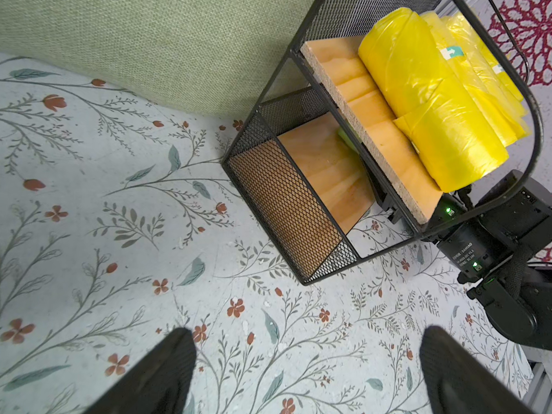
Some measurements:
> To grab the green cushion at pixel 177,21, should the gripper move toward the right or left side of the image?
left
> Suppose another picture is butted against this photo's left edge. Is the yellow roll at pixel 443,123 nearer that shared border than the opposite edge?
no
